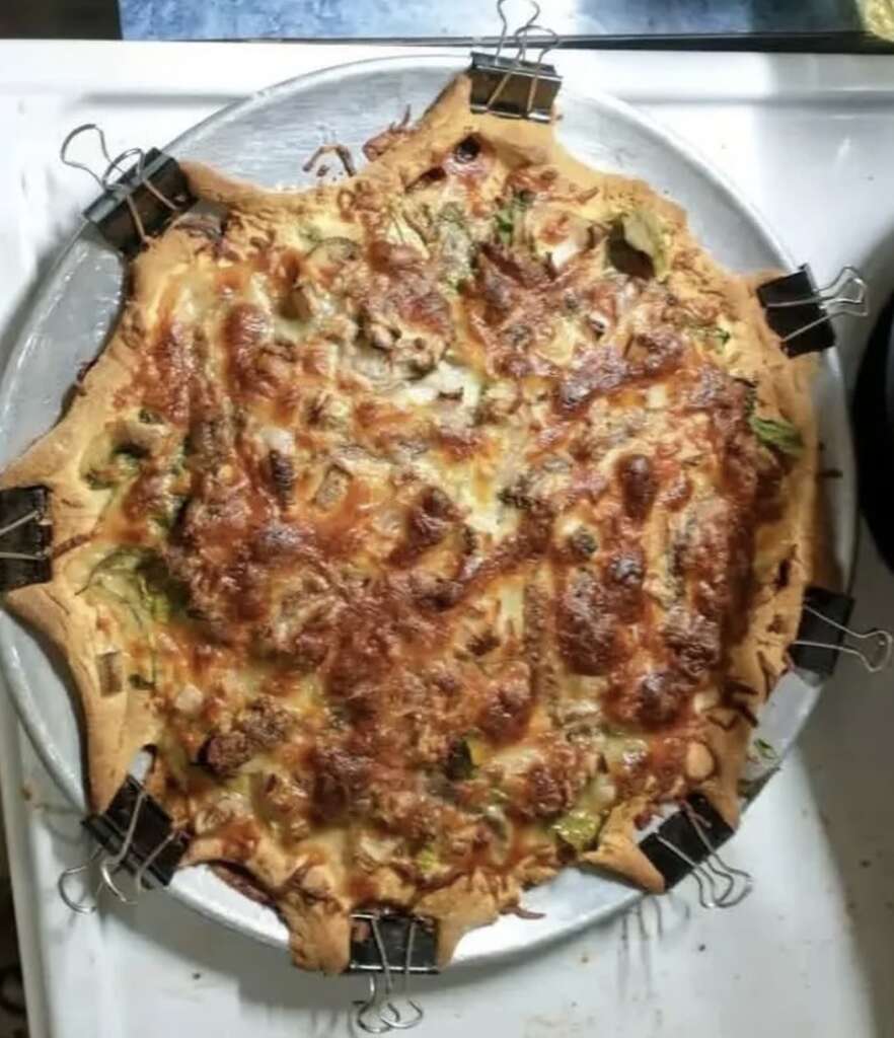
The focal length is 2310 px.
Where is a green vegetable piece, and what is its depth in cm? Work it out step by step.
Position in the image: (647, 238)
Opposite edges: (632, 212), (667, 273)
Apparent size = √((667 − 632)² + (273 − 212)²) = 70 px
True size ≈ 2.4 cm
Depth = focal length × true size / apparent size = 2310 × 2.4 / 70 = 79.2 cm
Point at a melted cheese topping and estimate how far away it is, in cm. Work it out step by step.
Position in the image: (429, 527)
Opposite edges: (320, 896), (533, 169)
Apparent size = √((533 − 320)² + (896 − 169)²) = 758 px
True size ≈ 25.8 cm
Depth = focal length × true size / apparent size = 2310 × 25.8 / 758 = 78.6 cm
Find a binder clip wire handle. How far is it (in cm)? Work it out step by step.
Position in the image: (863, 653)
Opposite edges: (804, 609), (893, 655)
Apparent size = √((893 − 804)² + (655 − 609)²) = 100 px
True size ≈ 3.8 cm
Depth = focal length × true size / apparent size = 2310 × 3.8 / 100 = 87.8 cm
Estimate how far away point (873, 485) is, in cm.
86.1
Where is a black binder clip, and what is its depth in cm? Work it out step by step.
Position in the image: (127, 848)
Opposite edges: (76, 911), (161, 807)
Apparent size = √((161 − 76)² + (911 − 807)²) = 134 px
True size ≈ 4.5 cm
Depth = focal length × true size / apparent size = 2310 × 4.5 / 134 = 77.6 cm
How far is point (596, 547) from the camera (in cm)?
79.4
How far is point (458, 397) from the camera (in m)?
0.786
